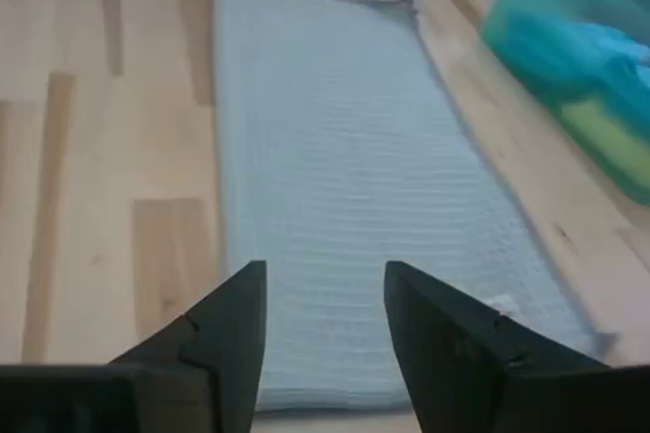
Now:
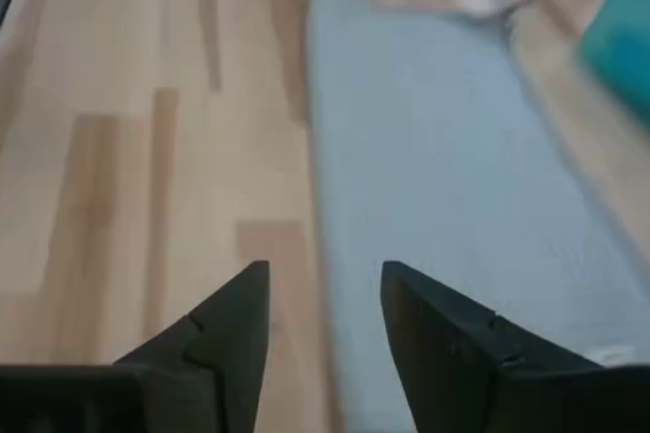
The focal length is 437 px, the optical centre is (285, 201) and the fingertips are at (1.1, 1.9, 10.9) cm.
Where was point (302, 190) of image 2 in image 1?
[205, 170]
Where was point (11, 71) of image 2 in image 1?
out of view
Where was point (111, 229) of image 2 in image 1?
out of view
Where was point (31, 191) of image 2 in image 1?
out of view
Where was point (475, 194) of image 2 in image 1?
[379, 169]
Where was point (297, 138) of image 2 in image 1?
[201, 119]
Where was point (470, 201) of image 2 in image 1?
[374, 176]
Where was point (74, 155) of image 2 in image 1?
out of view
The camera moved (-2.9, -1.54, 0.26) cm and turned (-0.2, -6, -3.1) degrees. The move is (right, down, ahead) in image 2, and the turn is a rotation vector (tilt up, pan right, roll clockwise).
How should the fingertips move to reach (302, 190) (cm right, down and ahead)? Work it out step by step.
Match in image 1: (205, 170)
Lens distortion: small
Without the rotation = (205, 170) rotated by (0.2, 6, 3.1) degrees = (253, 166)
Shift in x = 253 − 302 = -49 px
Pixels from centre = 253 − 285 = -32 px
Depth = (focal length × move right − pixels from centre × move ahead) ÷ shift = (437 × (-2.9) − (-32) × 0.26) ÷ (-49) = (-1267.3 − (-8.32)) ÷ (-49) = -1258.98 ÷ (-49) = 25.7 cm
Right of the camera = (x − centre x) × depth ÷ focal length = (302 − 285) × 25.7 ÷ 437 = 1.0 cm
Down from the camera = (y − centre y) × depth ÷ focal length = (190 − 201) × 25.7 ÷ 437 = -0.6 cm
From the fingertips = (right, down, depth) − fingertips = (1.0, -0.6, 25.7) − (1.1, 1.9, 10.9) = (-0.1, -2.5, 14.8) cm
Between the fingers? no
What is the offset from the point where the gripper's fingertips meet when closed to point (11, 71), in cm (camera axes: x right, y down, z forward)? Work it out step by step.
Match in image 1: out of view, so can't triangulate
Depth ≈ 26.1 cm
Right of the camera ≈ -16.6 cm
Down from the camera ≈ -7.9 cm
From the fingertips = (right, down, depth) − fingertips = (-16.6, -7.9, 26.1) − (1.1, 1.9, 10.9) = (-17.7, -9.8, 15.2) cm
Between the fingers? no
